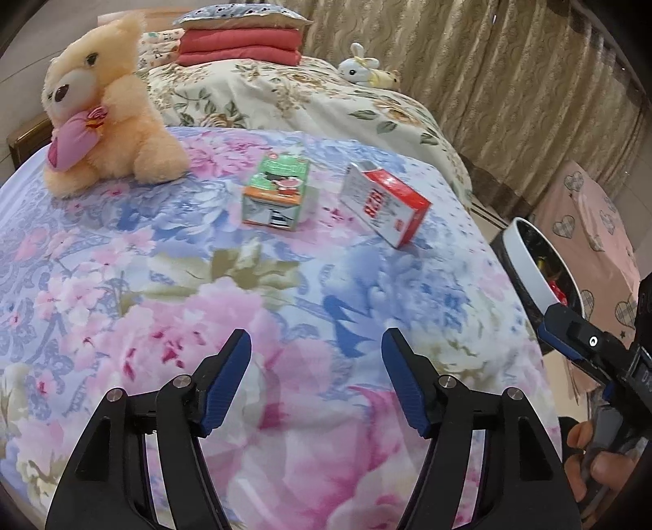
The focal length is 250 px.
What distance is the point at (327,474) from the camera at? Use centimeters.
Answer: About 10.0 cm from the camera.
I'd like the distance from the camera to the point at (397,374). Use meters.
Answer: Somewhere near 0.092 m.
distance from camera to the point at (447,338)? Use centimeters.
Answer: It's roughly 17.3 cm from the lens.
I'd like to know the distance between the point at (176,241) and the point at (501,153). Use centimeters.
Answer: Best guess: 206.0 cm.
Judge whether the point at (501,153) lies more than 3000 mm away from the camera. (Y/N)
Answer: N
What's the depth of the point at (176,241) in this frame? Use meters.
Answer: That's 0.176 m.
